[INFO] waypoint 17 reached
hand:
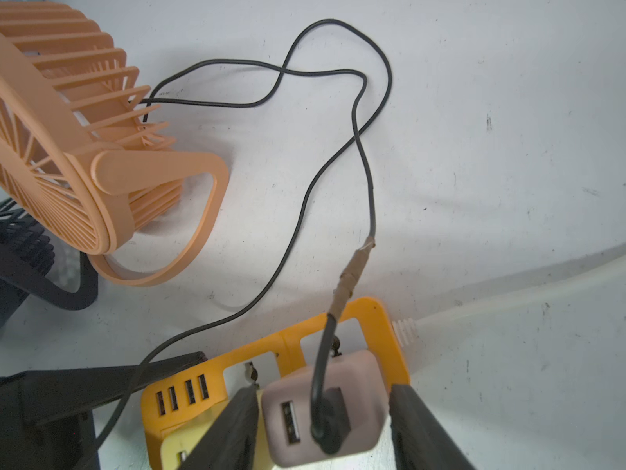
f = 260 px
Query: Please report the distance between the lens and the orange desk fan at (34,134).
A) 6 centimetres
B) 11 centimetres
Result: B
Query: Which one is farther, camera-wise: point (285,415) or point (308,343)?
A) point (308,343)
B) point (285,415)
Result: A
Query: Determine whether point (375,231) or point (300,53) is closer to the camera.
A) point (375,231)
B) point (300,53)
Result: A
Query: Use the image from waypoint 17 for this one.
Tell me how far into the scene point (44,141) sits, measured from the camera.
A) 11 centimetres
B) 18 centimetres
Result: A
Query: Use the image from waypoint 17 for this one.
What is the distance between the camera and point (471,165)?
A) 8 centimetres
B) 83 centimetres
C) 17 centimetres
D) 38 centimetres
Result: C
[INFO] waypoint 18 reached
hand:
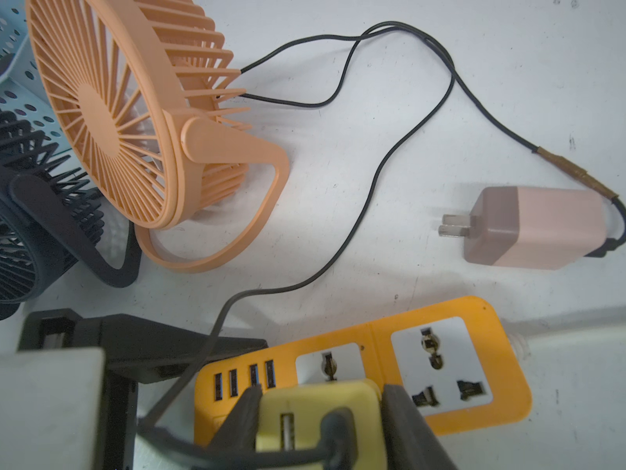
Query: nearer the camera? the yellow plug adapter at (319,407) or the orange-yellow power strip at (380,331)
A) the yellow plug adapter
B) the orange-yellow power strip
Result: A
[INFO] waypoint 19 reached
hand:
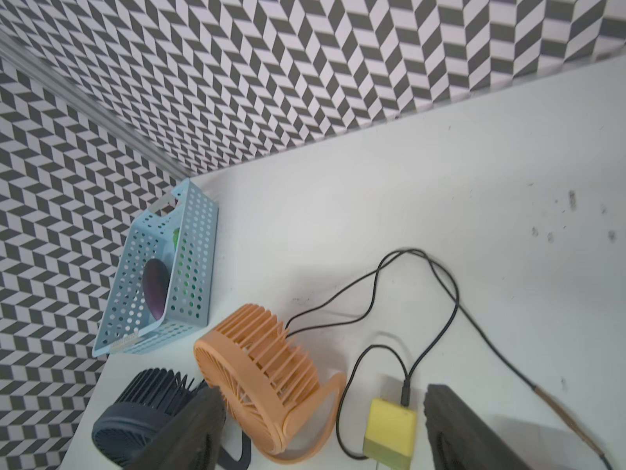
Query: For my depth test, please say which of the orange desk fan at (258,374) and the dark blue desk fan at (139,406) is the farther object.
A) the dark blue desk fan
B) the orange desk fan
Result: A
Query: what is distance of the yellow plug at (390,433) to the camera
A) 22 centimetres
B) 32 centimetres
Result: A
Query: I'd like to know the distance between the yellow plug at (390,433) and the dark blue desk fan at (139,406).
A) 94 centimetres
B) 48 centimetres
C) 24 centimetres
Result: C
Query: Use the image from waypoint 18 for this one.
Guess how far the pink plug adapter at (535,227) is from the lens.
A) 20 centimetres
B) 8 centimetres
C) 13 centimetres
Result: C
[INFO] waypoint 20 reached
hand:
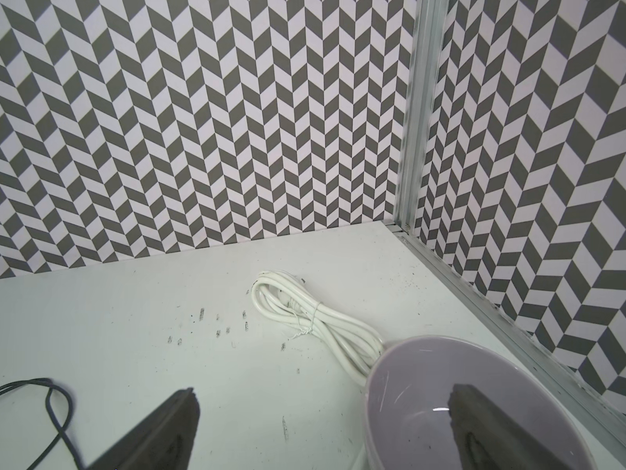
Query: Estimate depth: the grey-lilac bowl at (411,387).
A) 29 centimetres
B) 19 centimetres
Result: B
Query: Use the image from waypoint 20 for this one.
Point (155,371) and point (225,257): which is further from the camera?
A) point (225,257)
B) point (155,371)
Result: A
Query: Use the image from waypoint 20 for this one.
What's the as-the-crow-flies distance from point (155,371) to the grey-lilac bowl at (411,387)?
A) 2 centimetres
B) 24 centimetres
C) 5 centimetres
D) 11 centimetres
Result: B
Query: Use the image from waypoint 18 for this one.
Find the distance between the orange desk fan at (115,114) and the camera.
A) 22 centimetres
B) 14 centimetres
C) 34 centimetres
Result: B
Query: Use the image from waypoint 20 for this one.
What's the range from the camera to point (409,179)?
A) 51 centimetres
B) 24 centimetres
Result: A
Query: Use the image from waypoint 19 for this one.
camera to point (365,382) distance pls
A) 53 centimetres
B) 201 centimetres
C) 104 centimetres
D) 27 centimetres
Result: D
